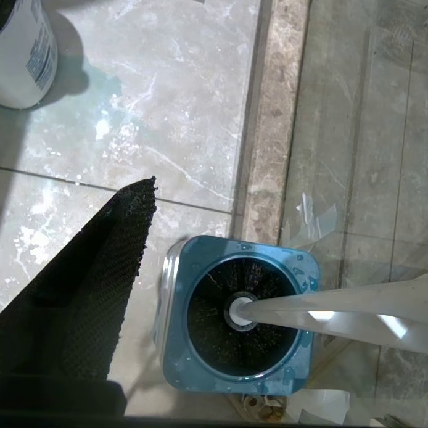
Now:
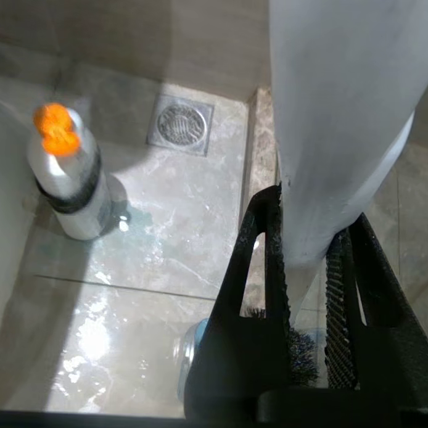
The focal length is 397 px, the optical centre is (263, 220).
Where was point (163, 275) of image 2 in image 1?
[136, 170]
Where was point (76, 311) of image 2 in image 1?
[7, 212]
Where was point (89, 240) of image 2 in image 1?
[23, 110]
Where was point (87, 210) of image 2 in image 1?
[0, 44]
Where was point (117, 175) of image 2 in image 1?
[68, 14]
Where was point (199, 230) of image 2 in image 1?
[190, 110]
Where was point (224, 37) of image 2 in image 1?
out of view
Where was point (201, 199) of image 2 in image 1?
[195, 65]
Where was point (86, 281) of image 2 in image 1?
[21, 170]
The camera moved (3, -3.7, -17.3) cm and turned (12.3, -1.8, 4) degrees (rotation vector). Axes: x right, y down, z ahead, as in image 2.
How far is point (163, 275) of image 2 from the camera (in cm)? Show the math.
Same point in image 1: (136, 170)
Lens distortion: small
Without the rotation = (136, 170) rotated by (-12.3, 1.8, -4) degrees = (150, 264)
Shift in x = 150 - 163 = -13 px
Pixels from centre = 150 - 263 = -113 px
Depth = (focal length × move right - pixels from centre × move ahead) / shift = (397 × 3 - (-113) × (-17.3)) / (-13) = (1191 - 1954.9) / (-13) = -763.9 / (-13) = 58.8 cm
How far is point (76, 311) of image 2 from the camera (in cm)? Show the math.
Same point in image 1: (7, 212)
Lens distortion: small
Without the rotation = (7, 212) rotated by (-12.3, 1.8, -4) degrees = (22, 315)
Shift in x = 22 - 76 = -54 px
Pixels from centre = 22 - 263 = -241 px
Depth = (focal length × move right - pixels from centre × move ahead) / shift = (397 × 3 - (-241) × (-17.3)) / (-54) = (1191 - 4169.3) / (-54) = -2978.3 / (-54) = 55.2 cm
